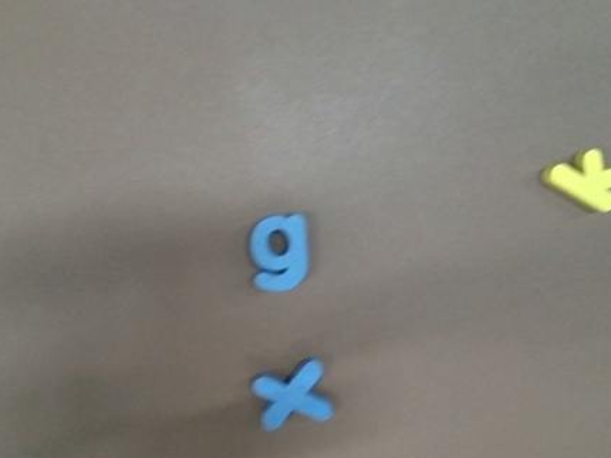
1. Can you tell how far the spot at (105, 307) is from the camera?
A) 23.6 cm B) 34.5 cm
A) 23.6 cm
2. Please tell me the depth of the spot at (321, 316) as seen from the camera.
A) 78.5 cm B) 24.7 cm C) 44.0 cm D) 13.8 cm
B) 24.7 cm
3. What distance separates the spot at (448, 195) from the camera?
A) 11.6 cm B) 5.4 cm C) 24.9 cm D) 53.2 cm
C) 24.9 cm
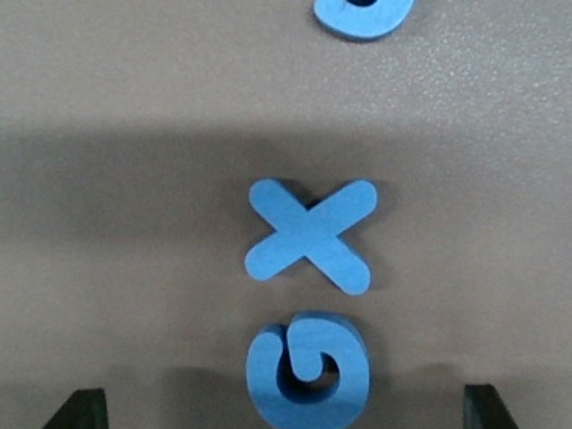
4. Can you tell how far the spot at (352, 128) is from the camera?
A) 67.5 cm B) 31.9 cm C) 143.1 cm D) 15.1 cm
D) 15.1 cm
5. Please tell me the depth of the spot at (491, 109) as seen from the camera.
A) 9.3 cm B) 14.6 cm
B) 14.6 cm
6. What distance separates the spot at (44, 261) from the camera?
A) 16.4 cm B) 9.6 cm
A) 16.4 cm
